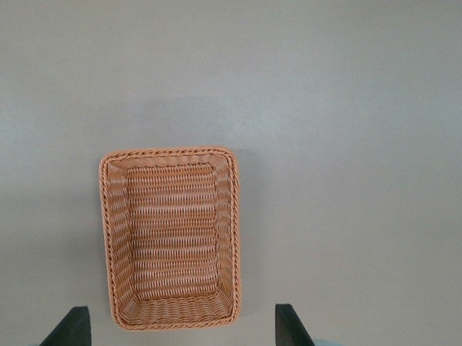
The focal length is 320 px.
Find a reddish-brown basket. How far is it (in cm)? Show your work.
Location: (170, 199)
Edges: (167, 148), (176, 327)
Size in pixels = √((176 - 167)² + (327 - 148)²) = 179 px
Actual size ≈ 33.7 cm
Distance from the camera = focal length × actual size / size in pixels = 320 × 33.7 / 179 = 60.2 cm
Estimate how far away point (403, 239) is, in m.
0.636
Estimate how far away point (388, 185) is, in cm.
62.0
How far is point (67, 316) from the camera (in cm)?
14.2
